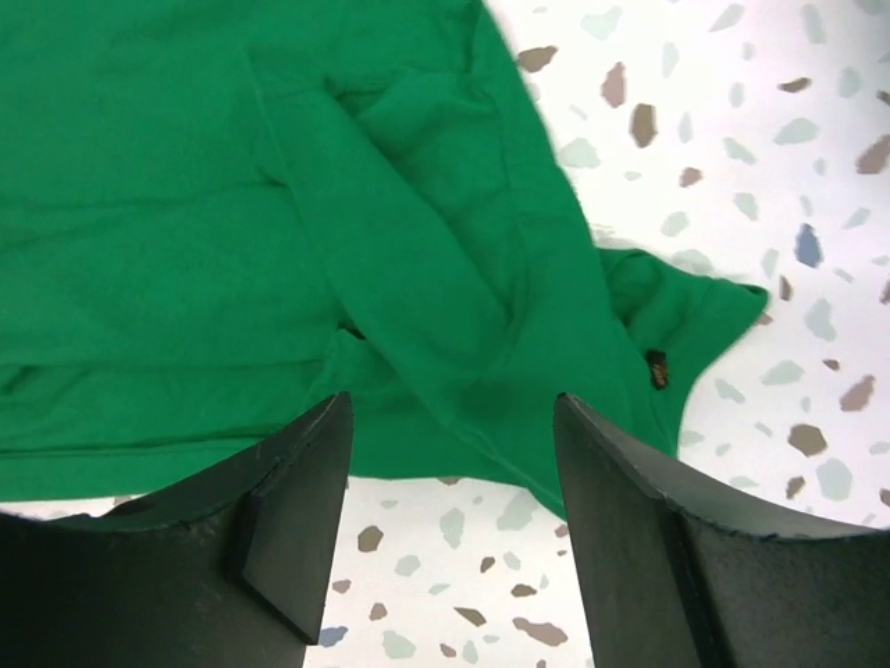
Seen from the wrist camera, the green cloth at x=276, y=205 is offset from the fingertips by 8.4 cm left.
The green cloth at x=276, y=205 lies ahead of the gripper tips, along the gripper axis, by 13.3 cm.
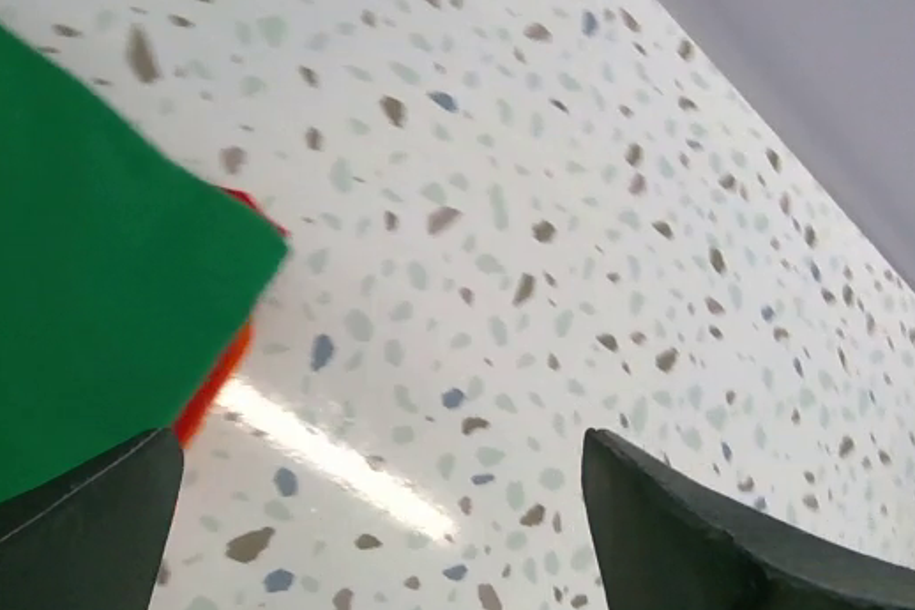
Seen from the wrist camera, the green fabric at x=45, y=282 is offset from the fingertips by 13.8 cm left.
The green fabric at x=45, y=282 lies ahead of the gripper tips, along the gripper axis, by 11.5 cm.
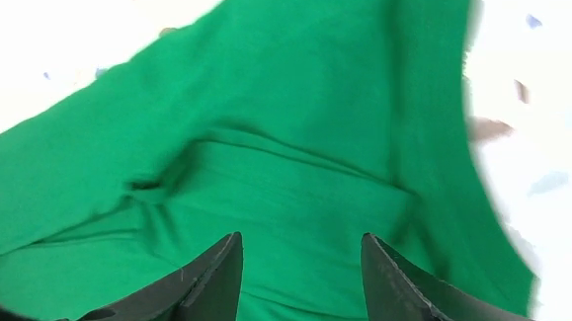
Seen from the wrist camera, the green fabric at x=294, y=120 is offset from the fingertips by 0.4 cm left.
The green fabric at x=294, y=120 lies ahead of the gripper tips, along the gripper axis, by 8.6 cm.
